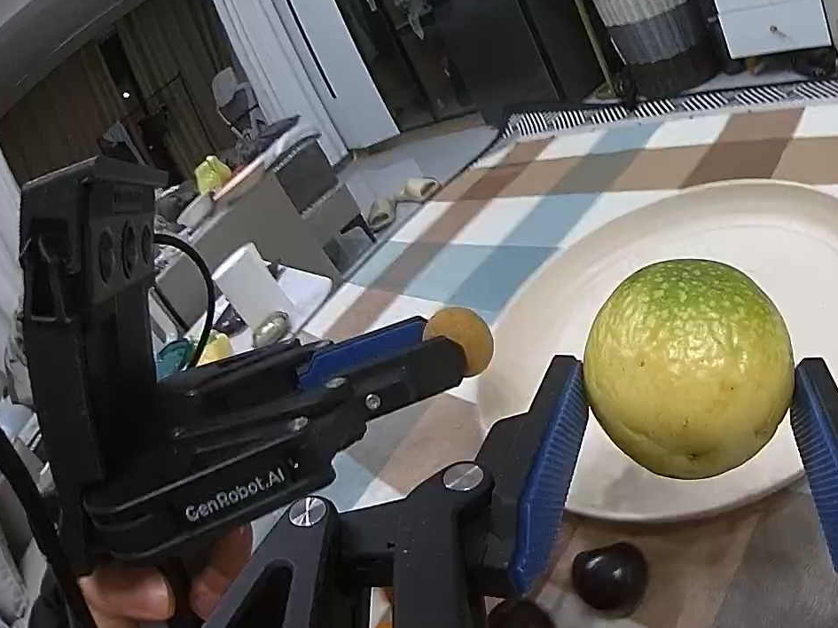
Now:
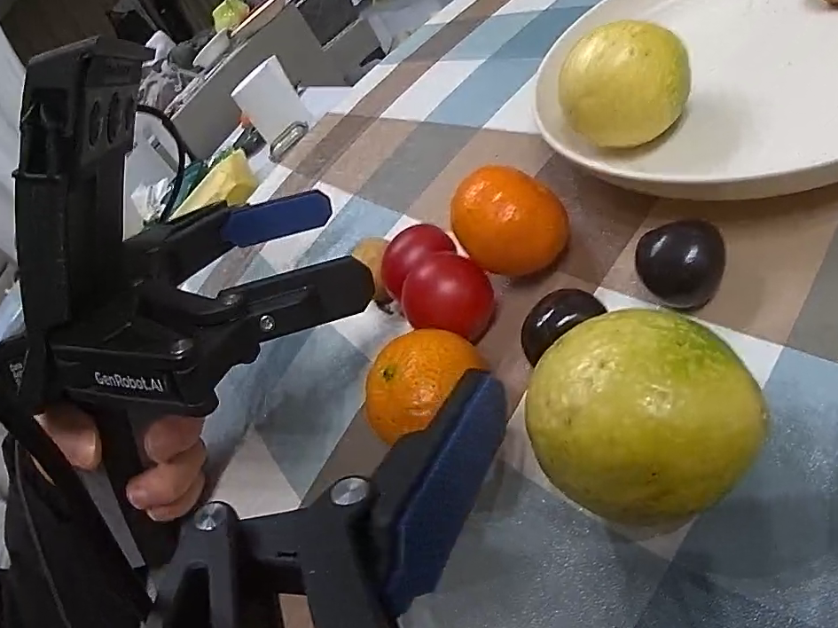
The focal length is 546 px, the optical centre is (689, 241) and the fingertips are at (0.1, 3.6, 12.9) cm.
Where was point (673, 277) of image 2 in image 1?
[604, 592]
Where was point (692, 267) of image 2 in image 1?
[619, 583]
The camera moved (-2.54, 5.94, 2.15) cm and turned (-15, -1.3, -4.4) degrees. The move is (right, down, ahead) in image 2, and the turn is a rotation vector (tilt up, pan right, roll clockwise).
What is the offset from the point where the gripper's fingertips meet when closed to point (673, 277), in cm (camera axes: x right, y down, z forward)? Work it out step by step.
Same point in image 1: (604, 592)
Lens distortion: too large to triangulate
Depth ~ 14.9 cm
Right of the camera = (x - centre x) * depth / focal length = (673 - 689) * 14.9 / 546 = -0.4 cm
Down from the camera = (y - centre y) * depth / focal length = (277 - 241) * 14.9 / 546 = 1.0 cm
From the fingertips = (right, down, depth) - fingertips = (-0.4, 1.0, 14.9) - (0.1, 3.6, 12.9) = (-0.5, -2.6, 2.0) cm
Between the fingers? no
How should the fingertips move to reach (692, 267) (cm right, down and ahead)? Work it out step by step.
Same point in image 1: (619, 583)
Lens distortion: too large to triangulate
Depth ~ 14.8 cm
Right of the camera = (x - centre x) * depth / focal length = (692 - 689) * 14.8 / 546 = 0.1 cm
Down from the camera = (y - centre y) * depth / focal length = (267 - 241) * 14.8 / 546 = 0.7 cm
From the fingertips = (right, down, depth) - fingertips = (0.1, 0.7, 14.8) - (0.1, 3.6, 12.9) = (0.0, -2.9, 1.9) cm
Between the fingers? no
